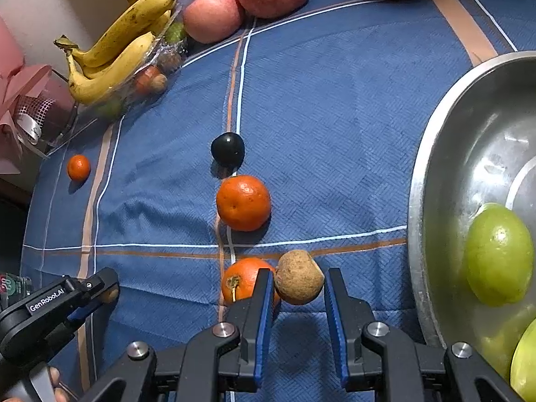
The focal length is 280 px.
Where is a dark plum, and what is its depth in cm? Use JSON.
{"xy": [227, 148], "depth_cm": 20.2}
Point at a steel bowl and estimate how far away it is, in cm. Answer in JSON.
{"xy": [443, 146], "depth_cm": 13.3}
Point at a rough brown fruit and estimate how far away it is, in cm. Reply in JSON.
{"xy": [297, 277], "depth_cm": 12.0}
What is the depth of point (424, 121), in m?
0.163
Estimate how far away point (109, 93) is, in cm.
26.8
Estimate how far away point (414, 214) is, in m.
0.124
